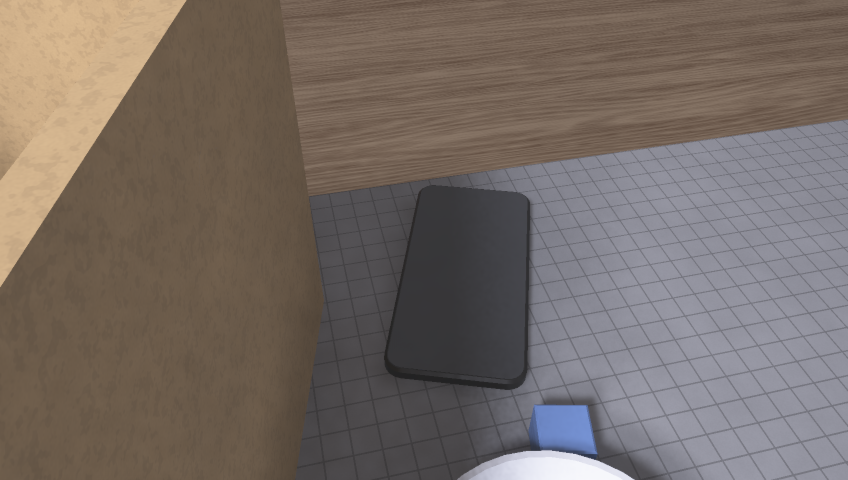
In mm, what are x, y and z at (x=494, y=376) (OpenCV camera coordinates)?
(36, 69, 335)

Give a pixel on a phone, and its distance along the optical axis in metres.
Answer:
[464,290], 0.378 metres

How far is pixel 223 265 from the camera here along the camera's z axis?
19.3 centimetres

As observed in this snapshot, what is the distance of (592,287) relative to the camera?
391 millimetres

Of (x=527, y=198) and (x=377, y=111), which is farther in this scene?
(x=377, y=111)

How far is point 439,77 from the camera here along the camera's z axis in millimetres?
1873

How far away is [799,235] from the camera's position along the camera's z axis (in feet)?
1.396

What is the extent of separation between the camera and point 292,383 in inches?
11.61

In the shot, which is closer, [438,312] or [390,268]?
[438,312]

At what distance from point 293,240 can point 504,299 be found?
135mm

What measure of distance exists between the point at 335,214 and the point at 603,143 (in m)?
1.323

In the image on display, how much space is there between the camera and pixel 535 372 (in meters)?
0.347

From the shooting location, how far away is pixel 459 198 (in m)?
0.438

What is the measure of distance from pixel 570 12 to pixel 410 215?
1.960 meters

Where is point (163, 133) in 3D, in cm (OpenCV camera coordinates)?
(-5.8, -2.4, 14.8)

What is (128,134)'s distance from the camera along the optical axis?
0.131 metres

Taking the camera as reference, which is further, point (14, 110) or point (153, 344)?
point (14, 110)

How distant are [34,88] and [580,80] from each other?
1.743 metres
